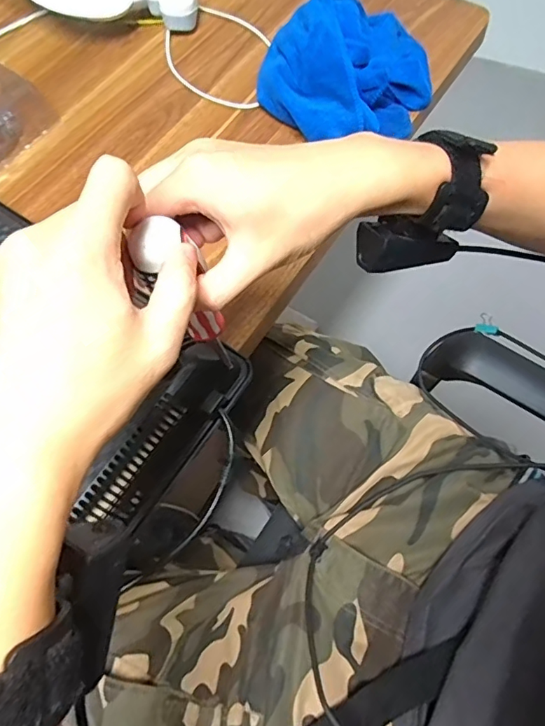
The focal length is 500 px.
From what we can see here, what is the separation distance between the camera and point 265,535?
0.843 m

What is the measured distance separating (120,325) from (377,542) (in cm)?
40.8

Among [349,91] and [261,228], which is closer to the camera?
[261,228]

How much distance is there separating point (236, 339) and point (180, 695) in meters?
0.340

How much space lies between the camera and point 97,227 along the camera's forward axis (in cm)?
20.6

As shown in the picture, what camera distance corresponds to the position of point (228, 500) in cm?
116.4

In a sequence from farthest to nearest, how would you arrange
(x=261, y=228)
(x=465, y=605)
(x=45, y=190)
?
1. (x=45, y=190)
2. (x=465, y=605)
3. (x=261, y=228)

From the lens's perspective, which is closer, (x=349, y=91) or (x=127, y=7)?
(x=349, y=91)

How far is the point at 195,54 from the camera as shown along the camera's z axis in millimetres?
596

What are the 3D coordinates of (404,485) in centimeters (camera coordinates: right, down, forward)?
(14.4, 13.0, 55.1)

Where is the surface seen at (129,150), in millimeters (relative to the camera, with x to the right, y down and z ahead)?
(-157, -237, 548)

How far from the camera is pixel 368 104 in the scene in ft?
1.643

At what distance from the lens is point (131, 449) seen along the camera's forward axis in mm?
387

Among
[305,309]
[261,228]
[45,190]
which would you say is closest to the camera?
[261,228]

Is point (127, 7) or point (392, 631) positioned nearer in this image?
point (392, 631)

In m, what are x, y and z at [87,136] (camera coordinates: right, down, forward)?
(-0.205, -0.253, 0.555)

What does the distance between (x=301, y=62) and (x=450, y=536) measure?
51.6 cm

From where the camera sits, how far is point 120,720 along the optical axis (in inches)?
20.37

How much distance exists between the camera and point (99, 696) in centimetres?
52.5

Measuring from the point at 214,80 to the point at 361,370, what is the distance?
1.301 ft

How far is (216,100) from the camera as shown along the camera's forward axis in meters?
0.561

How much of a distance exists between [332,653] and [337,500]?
14.0 centimetres

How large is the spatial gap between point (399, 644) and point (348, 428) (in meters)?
0.213
